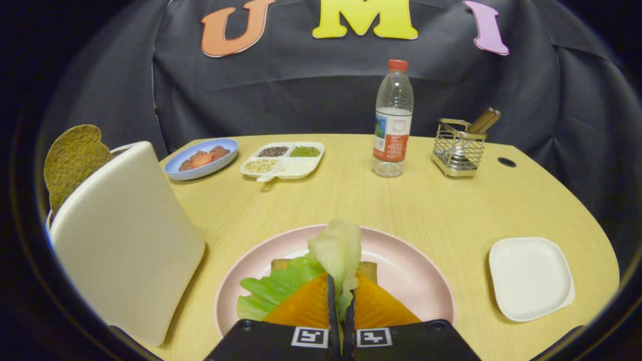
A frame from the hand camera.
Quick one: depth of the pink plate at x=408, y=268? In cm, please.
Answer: 17.9 cm
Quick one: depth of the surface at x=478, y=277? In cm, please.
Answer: 16.3 cm
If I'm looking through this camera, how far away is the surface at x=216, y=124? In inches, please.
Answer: 28.1 in
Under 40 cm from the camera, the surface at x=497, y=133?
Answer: no
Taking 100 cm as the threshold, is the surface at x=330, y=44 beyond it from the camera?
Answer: no
